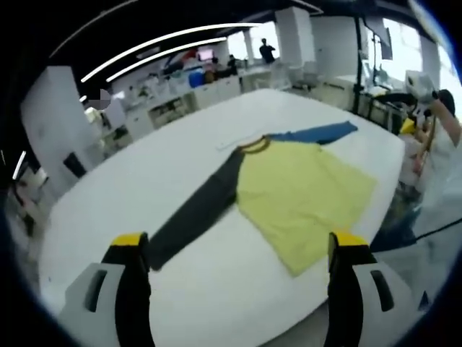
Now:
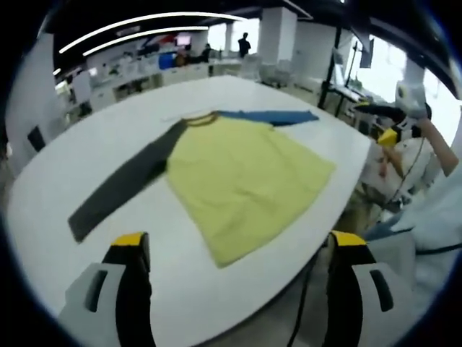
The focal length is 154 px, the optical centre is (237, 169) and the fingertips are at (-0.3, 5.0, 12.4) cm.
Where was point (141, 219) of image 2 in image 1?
[221, 247]
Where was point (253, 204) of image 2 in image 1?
[316, 225]
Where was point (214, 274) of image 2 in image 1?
[288, 284]
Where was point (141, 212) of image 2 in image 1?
[218, 241]
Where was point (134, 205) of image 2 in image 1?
[211, 236]
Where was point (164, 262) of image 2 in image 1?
[244, 281]
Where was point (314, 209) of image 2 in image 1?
[360, 226]
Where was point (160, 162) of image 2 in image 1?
[230, 194]
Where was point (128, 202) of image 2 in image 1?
[204, 233]
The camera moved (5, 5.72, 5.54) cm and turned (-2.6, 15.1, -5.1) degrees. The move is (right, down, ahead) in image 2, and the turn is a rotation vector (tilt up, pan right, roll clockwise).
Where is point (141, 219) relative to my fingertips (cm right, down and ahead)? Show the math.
Match in image 1: (221, 247)
Lens distortion: too large to triangulate
Estimated depth ≈ 22.9 cm
Right of the camera ≈ -17.3 cm
Down from the camera ≈ 9.1 cm
Offset = (right, down, depth) − fingertips = (-17.3, 9.1, 22.9) − (-0.3, 5.0, 12.4) = (-17.0, 4.1, 10.5) cm
Would closing now pinch that exact spot? no
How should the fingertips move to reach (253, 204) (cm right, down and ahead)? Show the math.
Match in image 1: (316, 225)
Lens distortion: too large to triangulate
Estimated depth ≈ 27.3 cm
Right of the camera ≈ 2.9 cm
Down from the camera ≈ 6.4 cm
Offset = (right, down, depth) − fingertips = (2.9, 6.4, 27.3) − (-0.3, 5.0, 12.4) = (3.2, 1.4, 14.9) cm
Would closing now pinch that exact spot? no
